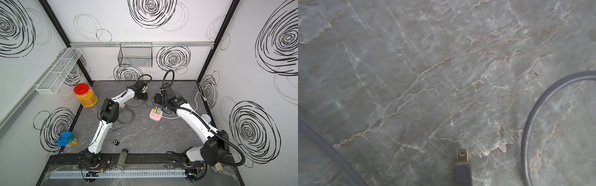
Comparing the spot at pixel (510, 35) and the spot at pixel (324, 171), the more distant object is the spot at pixel (510, 35).
From the viewpoint of this photo, the spot at pixel (514, 50) is 0.123 metres away.
Seen from the camera, the spot at pixel (459, 52) lies at a depth of 0.114 metres.
The distance from the spot at pixel (459, 52) to the spot at pixel (475, 90) is 0.028 metres.
From the viewpoint of this photo, the spot at pixel (363, 148) is 0.094 metres away.
The spot at pixel (475, 90) lies at roughly 0.113 metres from the camera.
In this image, the depth of the spot at pixel (335, 38) is roughly 0.097 metres.
The segment joining the spot at pixel (324, 171) and the spot at pixel (335, 38) has a length of 0.073 metres.
